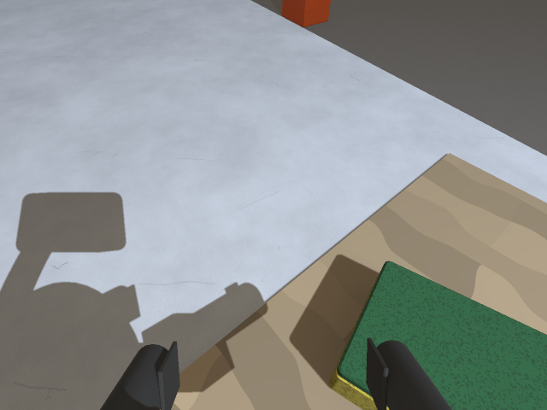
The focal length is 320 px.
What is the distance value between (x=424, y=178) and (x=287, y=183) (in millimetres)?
105

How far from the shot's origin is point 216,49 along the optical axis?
0.41 meters

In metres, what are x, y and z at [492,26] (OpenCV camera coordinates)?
(1.403, -1.142, 2.101)

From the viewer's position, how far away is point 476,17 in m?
2.21

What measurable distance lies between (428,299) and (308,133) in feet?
0.59

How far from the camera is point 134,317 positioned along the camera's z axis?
17.4 cm

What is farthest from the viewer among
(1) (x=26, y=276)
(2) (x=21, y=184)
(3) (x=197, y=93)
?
(3) (x=197, y=93)

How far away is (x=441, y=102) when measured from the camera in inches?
12.86

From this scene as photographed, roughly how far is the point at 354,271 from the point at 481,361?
2.94 inches

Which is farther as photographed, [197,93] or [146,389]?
[197,93]

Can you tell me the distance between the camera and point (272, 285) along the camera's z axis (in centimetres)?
18.9

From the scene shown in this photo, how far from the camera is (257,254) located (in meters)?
0.20

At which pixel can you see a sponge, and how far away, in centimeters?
(470,352), 13.6 centimeters

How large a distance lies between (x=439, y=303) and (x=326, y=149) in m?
0.16

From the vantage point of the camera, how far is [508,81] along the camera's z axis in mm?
1620

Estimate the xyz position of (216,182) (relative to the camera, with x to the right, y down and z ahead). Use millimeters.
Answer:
(-44, -17, 245)

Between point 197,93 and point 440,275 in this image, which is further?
point 197,93

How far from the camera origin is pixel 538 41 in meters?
1.95
